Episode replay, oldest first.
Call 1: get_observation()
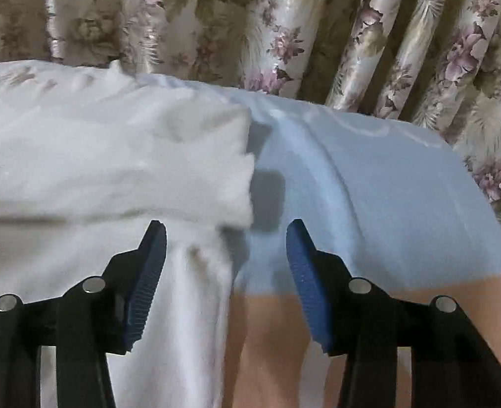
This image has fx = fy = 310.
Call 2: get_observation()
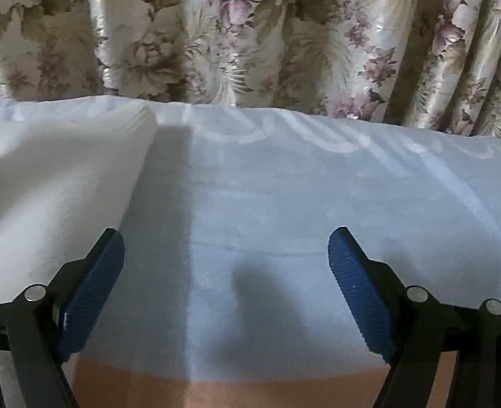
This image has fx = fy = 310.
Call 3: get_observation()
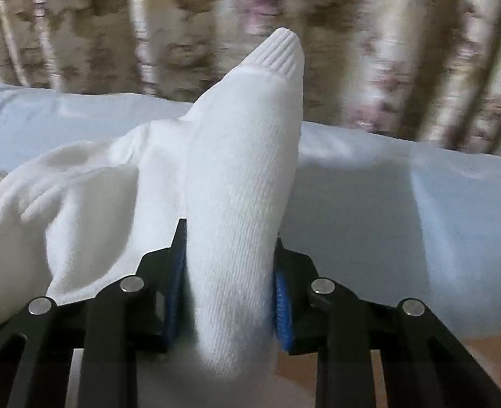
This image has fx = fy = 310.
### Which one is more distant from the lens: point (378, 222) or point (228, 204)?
point (378, 222)

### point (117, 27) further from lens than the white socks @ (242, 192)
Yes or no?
yes

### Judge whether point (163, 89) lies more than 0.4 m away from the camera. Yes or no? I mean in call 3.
yes

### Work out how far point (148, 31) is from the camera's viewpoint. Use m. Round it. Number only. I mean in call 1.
0.40

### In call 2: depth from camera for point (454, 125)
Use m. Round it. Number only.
0.47

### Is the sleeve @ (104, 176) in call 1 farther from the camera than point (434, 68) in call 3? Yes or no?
no

